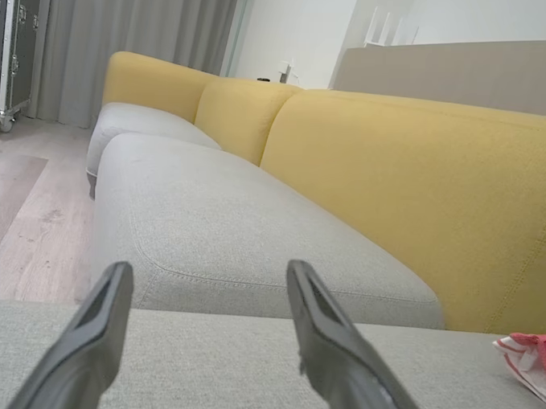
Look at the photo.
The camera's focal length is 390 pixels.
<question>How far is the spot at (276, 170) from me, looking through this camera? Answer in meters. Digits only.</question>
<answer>1.520</answer>
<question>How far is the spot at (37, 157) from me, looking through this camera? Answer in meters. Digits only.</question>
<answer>1.930</answer>
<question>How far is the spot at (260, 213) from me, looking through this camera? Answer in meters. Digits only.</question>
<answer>0.748</answer>
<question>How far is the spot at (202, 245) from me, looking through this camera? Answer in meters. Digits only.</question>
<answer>0.548</answer>
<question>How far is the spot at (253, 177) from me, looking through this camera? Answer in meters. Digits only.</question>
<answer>1.129</answer>
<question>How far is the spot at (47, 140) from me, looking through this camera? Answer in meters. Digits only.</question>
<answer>2.391</answer>
